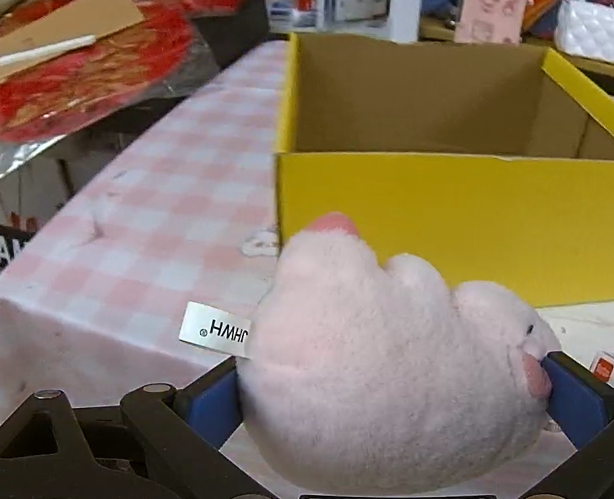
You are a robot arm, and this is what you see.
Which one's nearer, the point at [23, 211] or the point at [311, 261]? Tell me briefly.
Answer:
Looks like the point at [311, 261].
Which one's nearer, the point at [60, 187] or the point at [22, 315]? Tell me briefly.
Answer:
Looks like the point at [22, 315].
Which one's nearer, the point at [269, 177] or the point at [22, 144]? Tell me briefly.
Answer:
Looks like the point at [269, 177].
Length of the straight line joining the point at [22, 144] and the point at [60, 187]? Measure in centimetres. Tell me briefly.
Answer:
Straight line: 72.1cm.
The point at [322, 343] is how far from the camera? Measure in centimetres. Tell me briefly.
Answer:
Approximately 11.7cm.
